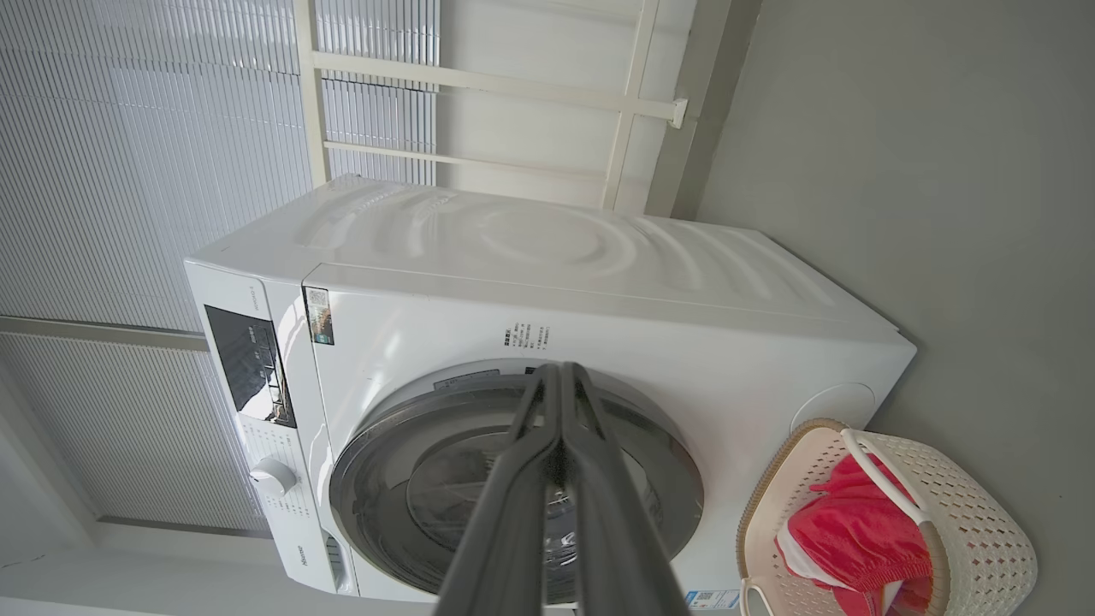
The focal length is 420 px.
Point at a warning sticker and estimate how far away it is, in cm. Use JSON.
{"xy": [526, 336], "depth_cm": 44.8}
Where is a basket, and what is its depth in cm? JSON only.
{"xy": [979, 544], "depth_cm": 33.4}
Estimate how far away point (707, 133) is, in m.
1.092
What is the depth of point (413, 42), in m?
1.163
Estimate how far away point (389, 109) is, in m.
1.243
